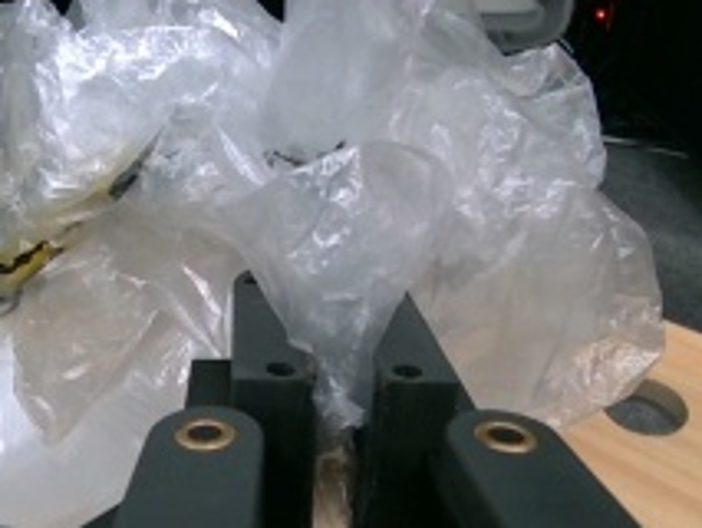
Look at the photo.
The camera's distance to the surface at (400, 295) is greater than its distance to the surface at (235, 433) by 2.6 cm.
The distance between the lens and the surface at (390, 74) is 11.8 cm.
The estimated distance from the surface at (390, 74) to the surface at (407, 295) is 3.9 cm.
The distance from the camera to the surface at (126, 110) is 11.6 cm.
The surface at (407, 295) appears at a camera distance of 9.9 cm.
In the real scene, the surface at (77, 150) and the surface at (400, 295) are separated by 5.6 cm, point to point.
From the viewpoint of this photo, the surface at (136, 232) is 11.5 cm away.
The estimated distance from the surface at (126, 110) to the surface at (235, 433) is 6.7 cm.
